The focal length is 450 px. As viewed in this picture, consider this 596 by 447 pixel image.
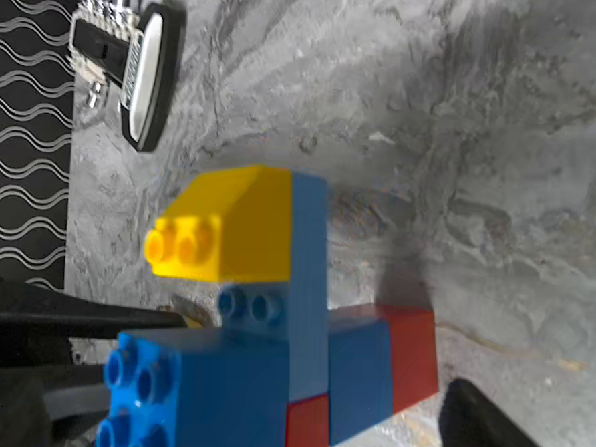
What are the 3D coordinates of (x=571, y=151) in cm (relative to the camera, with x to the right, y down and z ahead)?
(9.7, -2.6, 17.3)

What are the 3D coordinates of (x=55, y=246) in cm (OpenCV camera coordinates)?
(-36.4, 3.2, 64.5)

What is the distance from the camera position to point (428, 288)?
21.4cm

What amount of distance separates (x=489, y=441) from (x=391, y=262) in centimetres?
14.0

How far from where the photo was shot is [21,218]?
61.5 cm

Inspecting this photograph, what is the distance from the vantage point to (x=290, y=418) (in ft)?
0.42

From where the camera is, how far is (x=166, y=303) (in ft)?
1.27

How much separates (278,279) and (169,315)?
0.06m

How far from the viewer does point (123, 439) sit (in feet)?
0.36

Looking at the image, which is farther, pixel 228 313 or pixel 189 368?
pixel 228 313

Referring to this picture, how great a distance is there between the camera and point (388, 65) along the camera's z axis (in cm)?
22.6

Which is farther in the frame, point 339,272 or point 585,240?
point 339,272

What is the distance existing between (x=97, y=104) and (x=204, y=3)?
0.22m

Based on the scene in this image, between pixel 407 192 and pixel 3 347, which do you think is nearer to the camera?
pixel 3 347

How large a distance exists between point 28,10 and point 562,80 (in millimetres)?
731

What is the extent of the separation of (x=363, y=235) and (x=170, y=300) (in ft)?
0.69

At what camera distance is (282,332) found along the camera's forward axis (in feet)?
0.42

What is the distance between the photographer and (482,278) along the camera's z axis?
0.646 feet

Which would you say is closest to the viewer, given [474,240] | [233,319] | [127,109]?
[233,319]

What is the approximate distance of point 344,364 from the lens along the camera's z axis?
153 mm

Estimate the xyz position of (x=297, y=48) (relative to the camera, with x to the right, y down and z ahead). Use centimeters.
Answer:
(-0.1, -10.3, 27.2)

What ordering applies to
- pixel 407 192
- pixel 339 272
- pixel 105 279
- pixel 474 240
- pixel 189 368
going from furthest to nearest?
pixel 105 279, pixel 339 272, pixel 407 192, pixel 474 240, pixel 189 368

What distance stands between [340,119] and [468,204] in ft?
0.27
